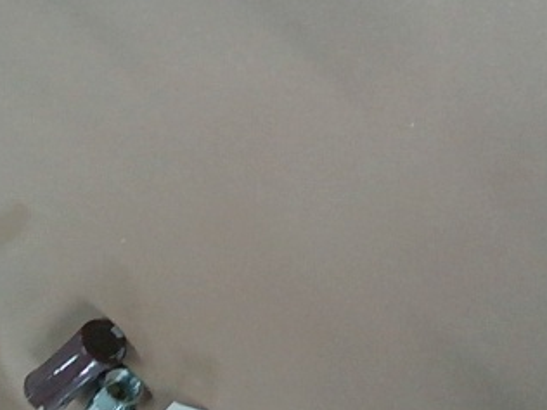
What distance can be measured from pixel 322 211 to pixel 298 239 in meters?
0.02

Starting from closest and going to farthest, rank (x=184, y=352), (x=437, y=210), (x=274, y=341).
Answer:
1. (x=437, y=210)
2. (x=274, y=341)
3. (x=184, y=352)

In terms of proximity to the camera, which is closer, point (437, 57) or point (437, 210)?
point (437, 57)

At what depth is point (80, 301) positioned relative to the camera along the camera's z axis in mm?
405

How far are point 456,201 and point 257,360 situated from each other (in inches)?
5.70

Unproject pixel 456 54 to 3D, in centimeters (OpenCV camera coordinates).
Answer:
(8.0, -6.6, 28.7)

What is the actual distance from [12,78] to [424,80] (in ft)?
0.72

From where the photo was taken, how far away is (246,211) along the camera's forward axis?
1.141ft

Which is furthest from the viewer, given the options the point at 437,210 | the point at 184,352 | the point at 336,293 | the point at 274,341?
the point at 184,352

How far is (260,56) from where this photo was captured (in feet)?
1.05

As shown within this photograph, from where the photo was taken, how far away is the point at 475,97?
28.9cm

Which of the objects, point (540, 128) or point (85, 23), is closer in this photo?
point (540, 128)

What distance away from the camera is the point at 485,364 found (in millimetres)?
326

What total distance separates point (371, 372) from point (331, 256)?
0.07 m

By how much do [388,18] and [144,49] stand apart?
0.12 meters

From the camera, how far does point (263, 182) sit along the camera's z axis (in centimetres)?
33.9

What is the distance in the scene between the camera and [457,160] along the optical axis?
300 mm

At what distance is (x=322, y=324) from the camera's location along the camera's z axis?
1.156 feet

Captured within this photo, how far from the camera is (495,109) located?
0.29 m

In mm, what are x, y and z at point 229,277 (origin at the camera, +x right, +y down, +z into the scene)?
(-23, 39, 363)

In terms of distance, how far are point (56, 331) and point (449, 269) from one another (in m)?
0.24

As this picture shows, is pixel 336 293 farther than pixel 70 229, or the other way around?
pixel 70 229

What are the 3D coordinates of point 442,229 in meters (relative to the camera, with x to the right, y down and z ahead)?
(0.081, 0.012, 0.313)
